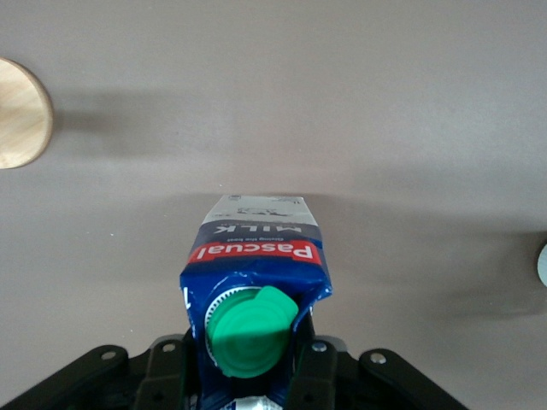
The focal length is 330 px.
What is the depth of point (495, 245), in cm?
39.9
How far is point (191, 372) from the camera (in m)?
0.12
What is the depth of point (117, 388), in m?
0.10
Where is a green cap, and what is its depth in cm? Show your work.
Location: (249, 325)
Edges: (217, 364), (285, 296)
Size in pixels = √((285 - 217)² + (364 - 296)²) = 96 px
Real size ≈ 3.4 cm
Distance from the camera = focal length · real size / size in pixels = 330 · 3.4 / 96 = 11.7 cm
